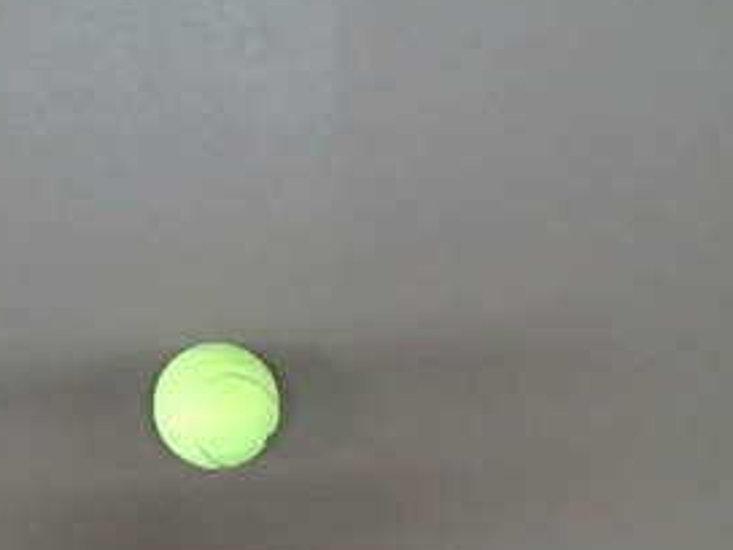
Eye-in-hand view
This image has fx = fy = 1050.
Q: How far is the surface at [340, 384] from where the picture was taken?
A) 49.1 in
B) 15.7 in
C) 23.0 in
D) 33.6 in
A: C
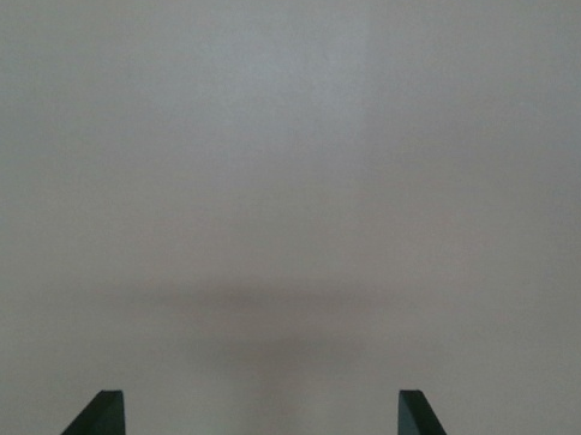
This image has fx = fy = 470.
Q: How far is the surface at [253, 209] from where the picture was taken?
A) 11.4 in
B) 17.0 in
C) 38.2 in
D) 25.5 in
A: D
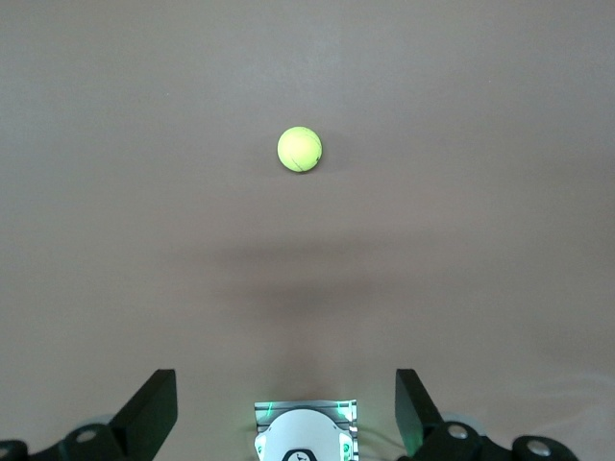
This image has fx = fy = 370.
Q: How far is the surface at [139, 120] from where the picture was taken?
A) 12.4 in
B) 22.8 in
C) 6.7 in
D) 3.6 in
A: B
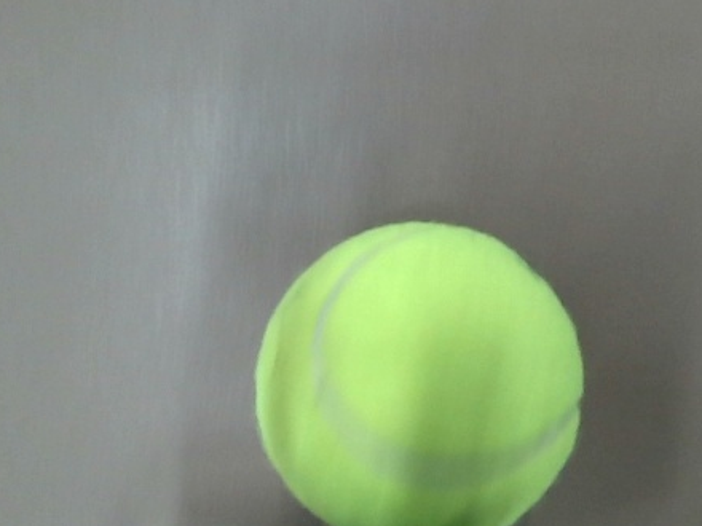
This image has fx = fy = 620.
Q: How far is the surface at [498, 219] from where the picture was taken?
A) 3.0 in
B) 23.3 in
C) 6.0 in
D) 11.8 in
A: C
